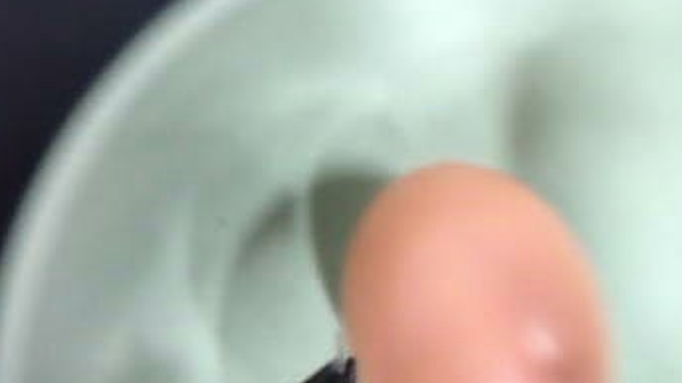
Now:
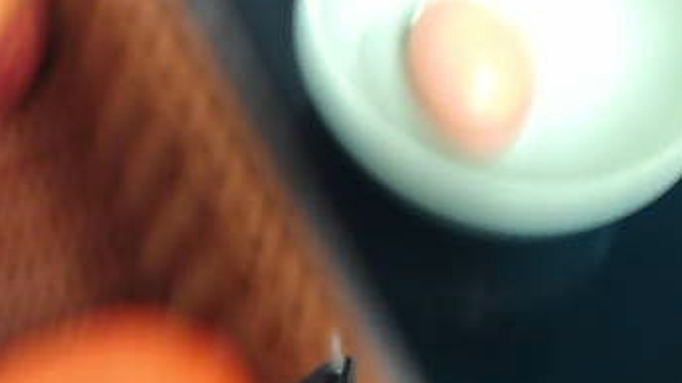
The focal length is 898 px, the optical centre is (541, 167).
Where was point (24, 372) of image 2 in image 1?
out of view
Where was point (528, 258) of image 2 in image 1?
out of view
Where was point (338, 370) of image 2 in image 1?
on the gripper
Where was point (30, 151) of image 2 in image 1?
out of view
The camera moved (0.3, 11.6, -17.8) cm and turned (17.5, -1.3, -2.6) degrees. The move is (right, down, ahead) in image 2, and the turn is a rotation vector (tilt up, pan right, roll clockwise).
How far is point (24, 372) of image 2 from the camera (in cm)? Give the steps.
Match in image 1: out of view, so can't triangulate
Estimated depth ≈ 20.7 cm
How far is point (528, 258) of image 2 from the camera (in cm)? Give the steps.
Match in image 1: out of view, so can't triangulate
Estimated depth ≈ 31.4 cm
